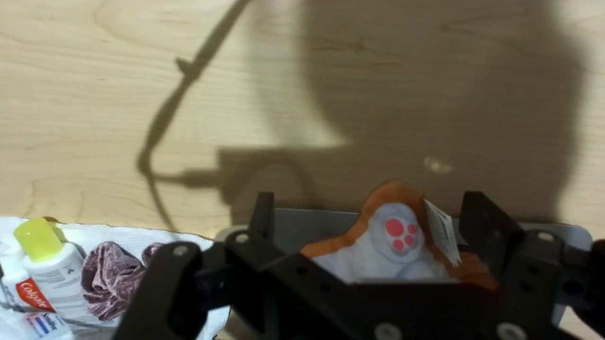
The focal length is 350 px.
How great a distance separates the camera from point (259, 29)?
0.690ft

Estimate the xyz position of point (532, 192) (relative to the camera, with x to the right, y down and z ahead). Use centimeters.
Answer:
(15.7, 1.5, 23.8)

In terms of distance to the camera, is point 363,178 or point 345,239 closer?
point 345,239

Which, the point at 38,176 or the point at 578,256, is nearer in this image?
the point at 578,256

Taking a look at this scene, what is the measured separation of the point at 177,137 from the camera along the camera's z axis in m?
0.244

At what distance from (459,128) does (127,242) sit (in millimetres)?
266

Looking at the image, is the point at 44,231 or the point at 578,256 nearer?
the point at 578,256

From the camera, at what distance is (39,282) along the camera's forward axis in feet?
0.897

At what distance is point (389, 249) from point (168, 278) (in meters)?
0.126

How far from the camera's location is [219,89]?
0.228 meters

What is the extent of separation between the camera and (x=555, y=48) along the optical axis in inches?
7.94

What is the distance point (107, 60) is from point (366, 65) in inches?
6.56

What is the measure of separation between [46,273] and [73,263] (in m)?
0.018

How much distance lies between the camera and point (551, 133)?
8.70 inches

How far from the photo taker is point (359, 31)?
8.13 inches

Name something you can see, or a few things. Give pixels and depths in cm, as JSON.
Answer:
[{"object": "brown plush toy", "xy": [390, 193], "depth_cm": 19.4}]

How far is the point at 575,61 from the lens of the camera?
0.203 metres

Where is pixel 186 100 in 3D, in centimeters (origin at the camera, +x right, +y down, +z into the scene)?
(-7.9, -4.8, 23.2)
